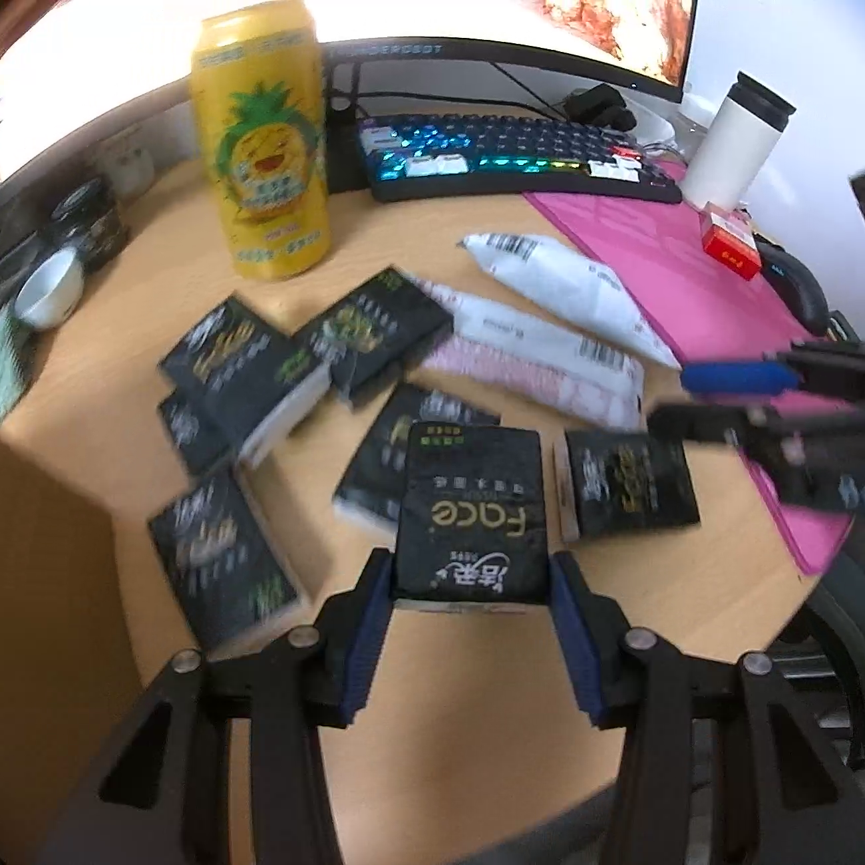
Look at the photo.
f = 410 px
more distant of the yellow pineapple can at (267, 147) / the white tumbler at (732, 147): The white tumbler
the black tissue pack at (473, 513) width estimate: 4.4 centimeters
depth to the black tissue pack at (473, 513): 11.8 centimeters
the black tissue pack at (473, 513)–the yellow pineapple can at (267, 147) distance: 17.5 centimeters
